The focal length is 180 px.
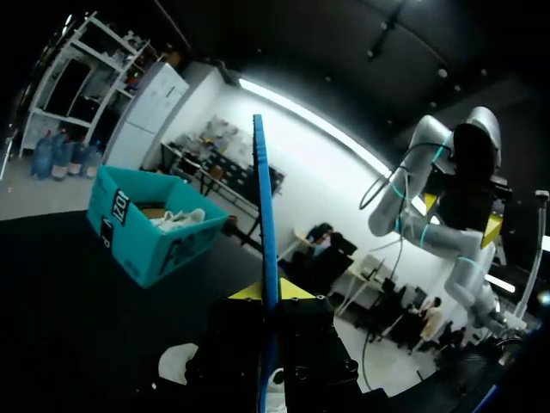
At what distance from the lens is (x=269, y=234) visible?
0.08 meters

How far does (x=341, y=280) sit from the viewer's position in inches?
124.07

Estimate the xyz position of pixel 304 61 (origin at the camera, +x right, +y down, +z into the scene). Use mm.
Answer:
(490, -2514, 2258)

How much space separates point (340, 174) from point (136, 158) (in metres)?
3.77

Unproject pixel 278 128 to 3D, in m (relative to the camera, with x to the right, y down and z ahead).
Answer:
(0.063, -1.531, 3.132)

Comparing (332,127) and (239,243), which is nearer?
(332,127)

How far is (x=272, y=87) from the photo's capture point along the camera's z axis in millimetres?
2639

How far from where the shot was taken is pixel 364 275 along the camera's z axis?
9.340 feet

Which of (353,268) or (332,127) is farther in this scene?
(353,268)

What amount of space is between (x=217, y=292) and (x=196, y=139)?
11.489ft

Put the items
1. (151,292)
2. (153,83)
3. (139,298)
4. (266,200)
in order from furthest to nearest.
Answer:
(153,83)
(151,292)
(139,298)
(266,200)

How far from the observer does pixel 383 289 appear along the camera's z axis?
2586 millimetres

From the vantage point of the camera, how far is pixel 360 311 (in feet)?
10.25

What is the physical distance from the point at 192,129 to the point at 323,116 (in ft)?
8.60

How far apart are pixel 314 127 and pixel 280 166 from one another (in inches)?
39.07

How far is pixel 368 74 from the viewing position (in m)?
1.76

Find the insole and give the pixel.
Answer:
(265, 224)

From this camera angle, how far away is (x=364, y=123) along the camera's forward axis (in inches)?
103.95
